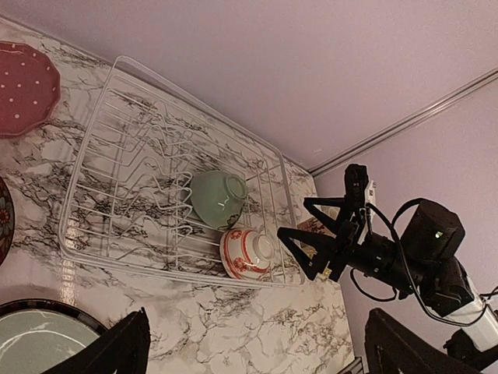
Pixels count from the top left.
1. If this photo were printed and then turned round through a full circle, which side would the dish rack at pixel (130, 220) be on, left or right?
Left
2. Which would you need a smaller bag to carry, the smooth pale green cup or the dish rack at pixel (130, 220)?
The smooth pale green cup
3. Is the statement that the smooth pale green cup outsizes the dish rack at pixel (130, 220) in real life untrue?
Yes
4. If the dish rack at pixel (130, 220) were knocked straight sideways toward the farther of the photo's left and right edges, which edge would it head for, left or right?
Right
